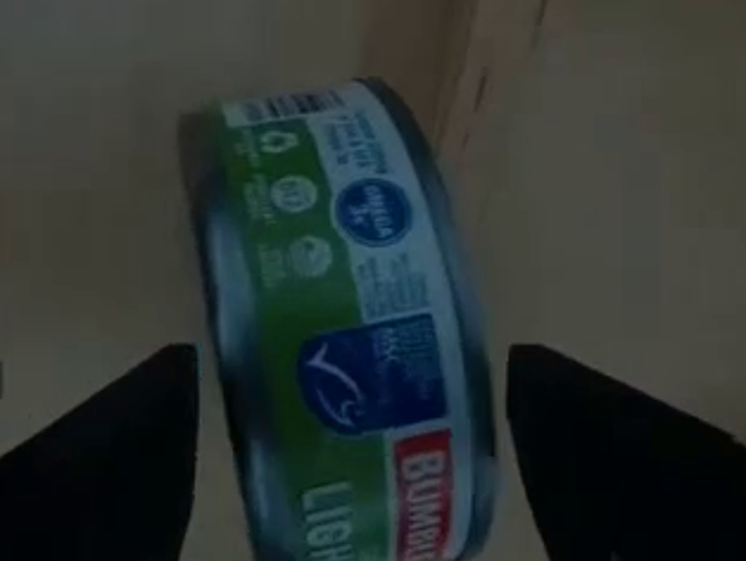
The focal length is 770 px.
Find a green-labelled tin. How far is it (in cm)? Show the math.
Position in the image: (340, 305)
Opposite edges: (216, 356), (475, 309)
Span in pixels = √((475 − 216)² + (356 − 309)²) = 263 px
Real span ≈ 3.4 cm
Distance = focal length × real span ÷ span in pixels = 770 × 3.4 ÷ 263 = 10.0 cm
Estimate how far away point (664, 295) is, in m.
0.20
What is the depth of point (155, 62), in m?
0.17
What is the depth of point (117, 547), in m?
0.07
